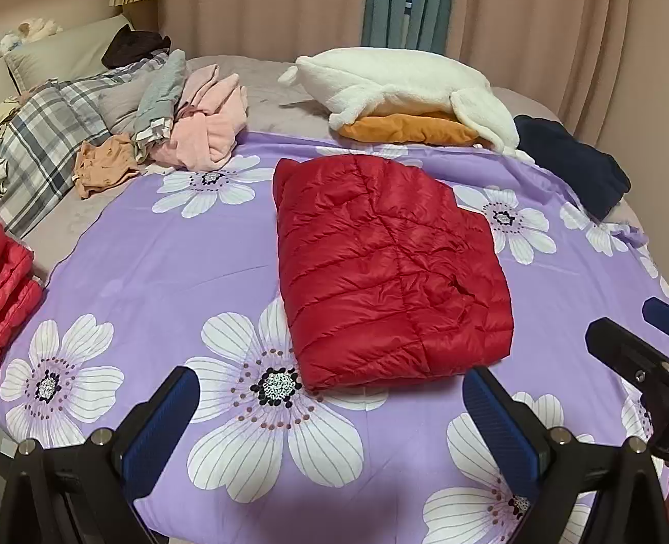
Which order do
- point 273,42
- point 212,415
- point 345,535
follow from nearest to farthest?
1. point 345,535
2. point 212,415
3. point 273,42

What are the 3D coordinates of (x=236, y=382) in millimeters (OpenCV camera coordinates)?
(-104, 117, 309)

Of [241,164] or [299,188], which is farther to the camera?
[241,164]

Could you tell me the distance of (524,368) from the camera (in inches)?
13.09

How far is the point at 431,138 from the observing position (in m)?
0.611

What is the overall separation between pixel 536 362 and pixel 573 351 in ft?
0.260

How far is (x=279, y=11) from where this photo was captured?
1.026 metres

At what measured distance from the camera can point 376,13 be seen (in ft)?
3.241

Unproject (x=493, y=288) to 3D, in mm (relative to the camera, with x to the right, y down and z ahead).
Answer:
(188, 19, 339)

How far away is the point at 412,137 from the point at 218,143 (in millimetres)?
420

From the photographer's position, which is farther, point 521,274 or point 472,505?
point 521,274

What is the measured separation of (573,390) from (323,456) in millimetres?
330

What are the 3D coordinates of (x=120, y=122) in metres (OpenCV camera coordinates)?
(-0.611, -0.431, 0.675)

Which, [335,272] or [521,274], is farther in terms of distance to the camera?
[521,274]

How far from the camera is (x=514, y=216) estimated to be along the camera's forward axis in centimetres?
57.1

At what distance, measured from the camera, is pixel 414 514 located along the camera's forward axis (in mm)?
220

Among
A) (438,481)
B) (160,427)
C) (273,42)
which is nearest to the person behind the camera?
(160,427)

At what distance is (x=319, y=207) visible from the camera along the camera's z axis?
33.4 cm

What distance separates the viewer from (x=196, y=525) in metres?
0.198

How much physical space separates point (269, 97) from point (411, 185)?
0.663 m

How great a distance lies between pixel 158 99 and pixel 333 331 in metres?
0.629

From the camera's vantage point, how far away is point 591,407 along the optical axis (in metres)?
0.286

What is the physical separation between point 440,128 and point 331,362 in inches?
22.20
